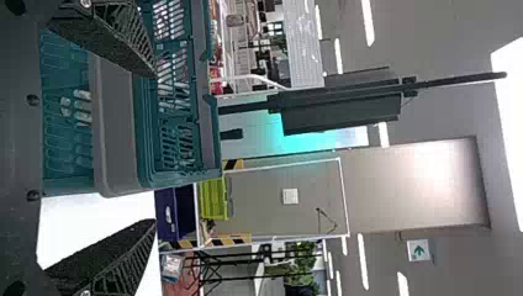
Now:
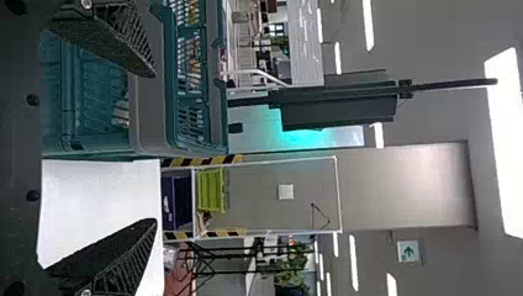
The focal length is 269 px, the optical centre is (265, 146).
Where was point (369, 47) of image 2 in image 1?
[369, 43]
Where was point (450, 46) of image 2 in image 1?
[454, 39]
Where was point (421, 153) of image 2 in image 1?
[428, 150]
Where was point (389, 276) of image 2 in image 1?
[399, 275]
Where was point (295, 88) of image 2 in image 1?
[295, 91]
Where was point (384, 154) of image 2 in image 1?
[390, 153]
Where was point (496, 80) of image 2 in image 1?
[505, 74]
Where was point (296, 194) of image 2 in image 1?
[301, 198]
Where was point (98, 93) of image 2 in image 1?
[60, 128]
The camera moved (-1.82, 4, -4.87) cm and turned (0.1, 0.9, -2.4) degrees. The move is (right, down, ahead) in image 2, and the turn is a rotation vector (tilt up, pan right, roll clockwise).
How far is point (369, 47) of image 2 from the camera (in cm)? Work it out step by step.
In image 1: (369, 43)
Lens distortion: small
Corrected for the turn = (369, 43) rotated by (-0.1, -0.9, 2.4) degrees = (368, 48)
Disparity in x = 368 − 369 = -1 px, too small to triangulate
Depth by eye ≈ 456.6 cm
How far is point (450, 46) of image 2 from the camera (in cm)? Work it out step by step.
In image 1: (454, 39)
Lens distortion: small
Corrected for the turn = (454, 39) rotated by (-0.1, -0.9, 2.4) degrees = (452, 49)
Disparity in y = 49 − 46 = 3 px, too small to triangulate
Depth by eye ≈ 242.4 cm
